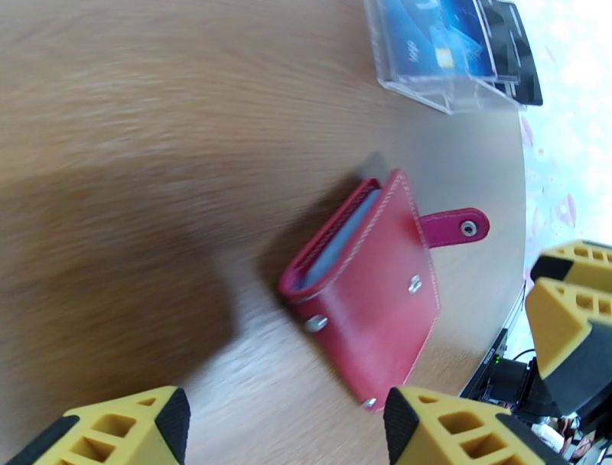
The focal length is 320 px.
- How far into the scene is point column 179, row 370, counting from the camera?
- approx. 9.3 centimetres
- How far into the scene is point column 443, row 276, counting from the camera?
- approx. 20.5 centimetres
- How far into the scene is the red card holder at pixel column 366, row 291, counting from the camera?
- approx. 12.6 centimetres
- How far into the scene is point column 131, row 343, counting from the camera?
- approx. 8.3 centimetres
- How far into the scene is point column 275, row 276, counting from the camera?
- approx. 11.4 centimetres
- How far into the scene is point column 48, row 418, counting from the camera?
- approx. 6.3 centimetres
